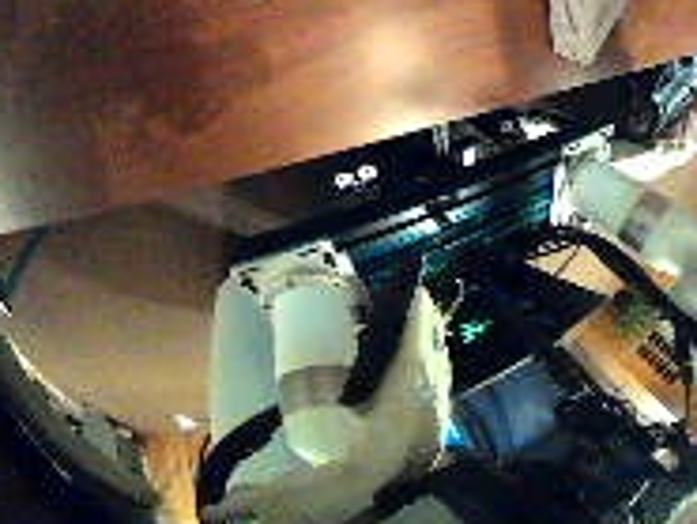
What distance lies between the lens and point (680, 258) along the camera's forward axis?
0.717ft

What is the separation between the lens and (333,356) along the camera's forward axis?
316 mm

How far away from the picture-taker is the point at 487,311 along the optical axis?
45.5 centimetres

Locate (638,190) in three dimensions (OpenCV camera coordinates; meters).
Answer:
(0.383, -0.049, 0.258)

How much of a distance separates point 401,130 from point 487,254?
30.5 cm

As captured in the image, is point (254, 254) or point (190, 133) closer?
point (190, 133)

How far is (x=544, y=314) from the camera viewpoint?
38.2 cm

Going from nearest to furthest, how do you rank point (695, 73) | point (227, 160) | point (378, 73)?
point (378, 73)
point (227, 160)
point (695, 73)

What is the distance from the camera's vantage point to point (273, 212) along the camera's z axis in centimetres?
113.3

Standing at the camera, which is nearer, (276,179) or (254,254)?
(254,254)

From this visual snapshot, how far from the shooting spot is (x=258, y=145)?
20.4 cm

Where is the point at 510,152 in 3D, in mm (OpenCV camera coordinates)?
(223, -137, 335)

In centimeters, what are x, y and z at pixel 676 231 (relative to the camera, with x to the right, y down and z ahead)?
(38.4, 2.2, 21.5)

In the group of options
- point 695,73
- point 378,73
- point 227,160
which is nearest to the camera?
point 378,73

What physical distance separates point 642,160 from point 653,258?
1.740 feet

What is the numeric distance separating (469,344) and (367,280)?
0.183m

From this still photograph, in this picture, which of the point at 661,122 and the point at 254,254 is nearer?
the point at 254,254

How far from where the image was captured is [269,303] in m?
0.392

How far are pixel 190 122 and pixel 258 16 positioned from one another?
0.089 metres

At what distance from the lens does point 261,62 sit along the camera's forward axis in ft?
0.522

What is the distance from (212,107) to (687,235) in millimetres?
512

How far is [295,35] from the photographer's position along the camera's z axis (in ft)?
0.485

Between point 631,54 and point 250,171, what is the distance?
0.444m
